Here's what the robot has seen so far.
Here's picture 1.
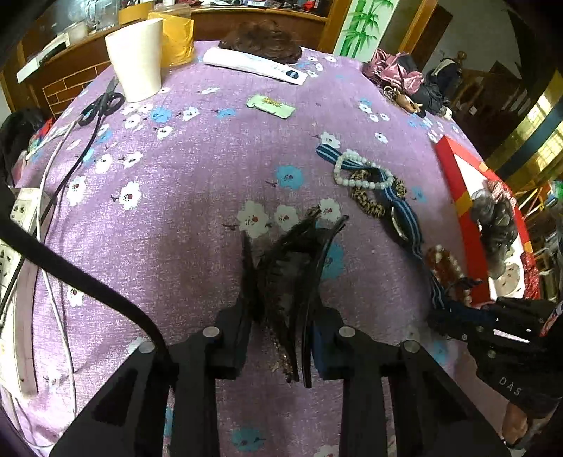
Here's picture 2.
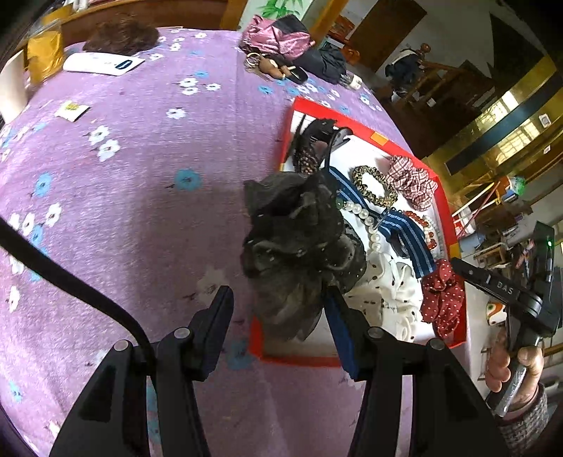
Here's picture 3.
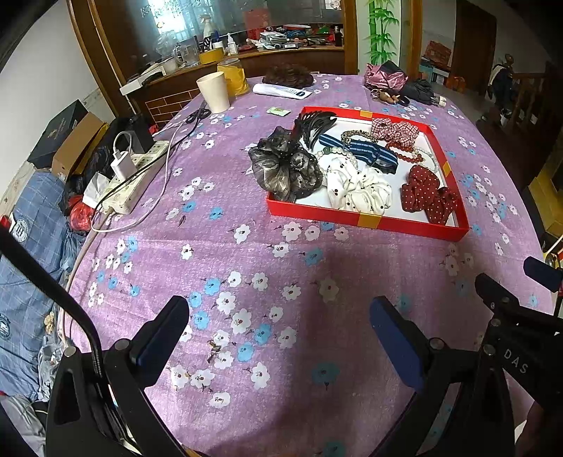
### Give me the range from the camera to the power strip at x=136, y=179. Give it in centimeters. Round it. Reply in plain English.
Approximately 33 cm.

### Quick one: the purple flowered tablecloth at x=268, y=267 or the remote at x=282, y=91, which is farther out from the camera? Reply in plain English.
The remote.

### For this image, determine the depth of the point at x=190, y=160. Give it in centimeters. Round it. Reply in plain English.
It's roughly 38 cm from the lens.

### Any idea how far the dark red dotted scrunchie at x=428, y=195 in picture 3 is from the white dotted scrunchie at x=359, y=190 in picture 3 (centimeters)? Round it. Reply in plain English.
It comes to 9 cm.

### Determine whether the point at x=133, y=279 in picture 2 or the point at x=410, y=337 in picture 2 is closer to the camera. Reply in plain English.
The point at x=133, y=279 in picture 2 is closest.

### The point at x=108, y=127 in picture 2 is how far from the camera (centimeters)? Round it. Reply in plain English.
Depth: 14 cm.

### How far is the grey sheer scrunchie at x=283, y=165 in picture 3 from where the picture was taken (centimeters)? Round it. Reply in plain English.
25 cm from the camera.

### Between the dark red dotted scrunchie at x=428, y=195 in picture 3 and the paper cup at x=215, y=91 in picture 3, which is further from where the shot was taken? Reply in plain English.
I think the paper cup.

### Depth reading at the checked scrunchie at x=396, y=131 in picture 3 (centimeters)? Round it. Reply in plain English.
Somewhere near 30 cm.

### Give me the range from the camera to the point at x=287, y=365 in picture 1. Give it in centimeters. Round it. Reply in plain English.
Maybe 10 cm.

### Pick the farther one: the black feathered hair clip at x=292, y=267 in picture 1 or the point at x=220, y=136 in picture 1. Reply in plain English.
That would be the point at x=220, y=136 in picture 1.

